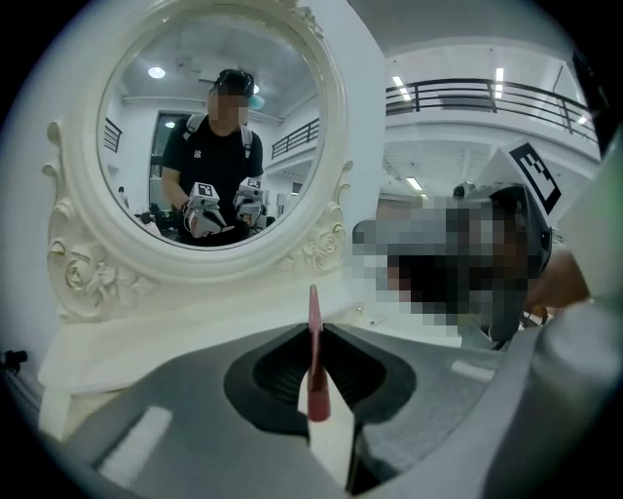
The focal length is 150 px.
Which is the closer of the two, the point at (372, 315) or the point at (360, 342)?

the point at (360, 342)

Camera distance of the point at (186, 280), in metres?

~0.187 meters

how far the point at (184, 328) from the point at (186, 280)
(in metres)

~0.077 meters

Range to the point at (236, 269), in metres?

~0.239 meters

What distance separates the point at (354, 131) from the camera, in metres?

~0.409 meters

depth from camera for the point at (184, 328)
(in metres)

~0.168 meters

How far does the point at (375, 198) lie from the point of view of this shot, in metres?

~0.615 meters

